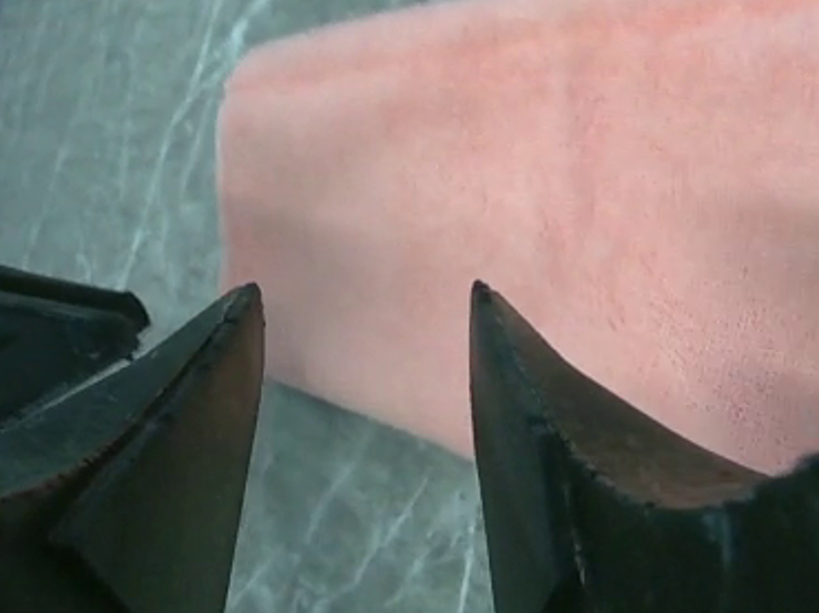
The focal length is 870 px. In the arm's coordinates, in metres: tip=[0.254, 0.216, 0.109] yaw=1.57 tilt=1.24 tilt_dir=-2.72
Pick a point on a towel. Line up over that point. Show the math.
Towel: pixel (758, 175)
Going straight down, the gripper lands at: (646, 321)
Gap right in the picture ≈ 0.033 m
Gap up in the picture ≈ 0.028 m
Picture right, in the arm's axes = (cos(yaw), sin(yaw)) = (cos(1.57), sin(1.57)) = (0.001, 1.000)
Picture up, in the arm's axes = (-sin(yaw), cos(yaw)) = (-1.000, 0.001)
Move = gap right * picture right + gap up * picture up = 0.033 * (0.001, 1.000) + 0.028 * (-1.000, 0.001) = (-0.028, 0.033) m
Goal = tip + move = (0.254, 0.216) + (-0.028, 0.033) = (0.226, 0.249) m
Length of the move = sqrt((-0.028)^2 + 0.033^2) = 0.043 m
Lined up to begin with (within 0.02 m)? 0.043 >= 0.02, so no
